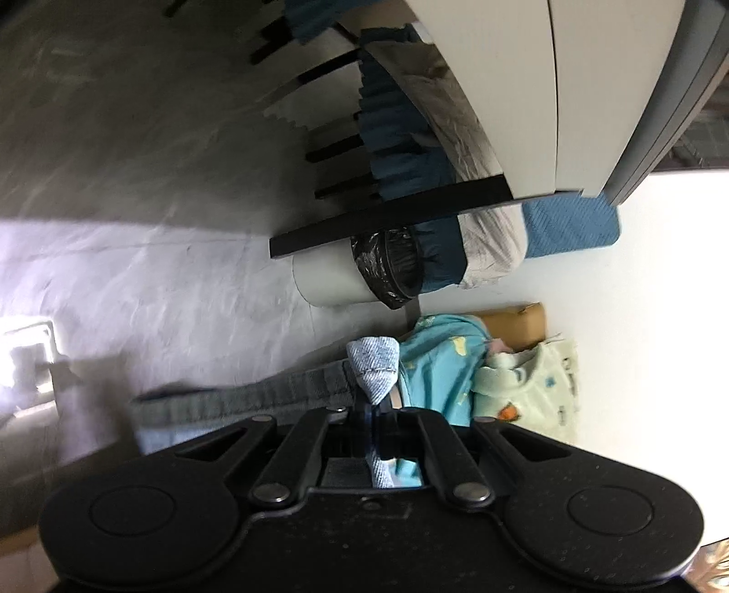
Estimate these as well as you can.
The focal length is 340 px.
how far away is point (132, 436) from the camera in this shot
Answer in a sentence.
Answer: Point (132, 436) sits 16.8 in from the camera.
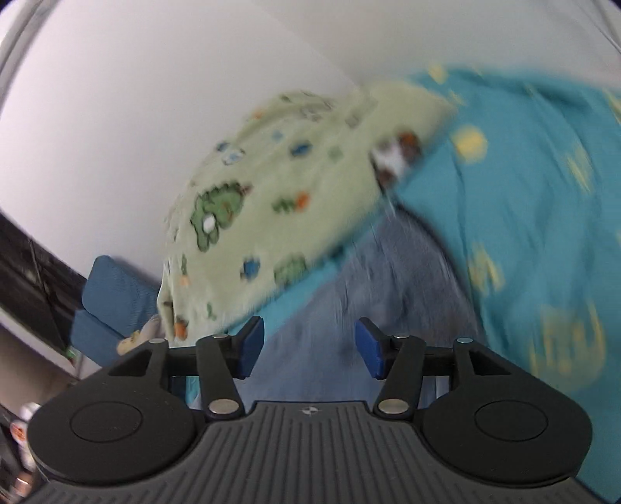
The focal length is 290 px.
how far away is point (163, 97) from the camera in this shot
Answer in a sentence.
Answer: Point (163, 97) sits 35.6 in from the camera.
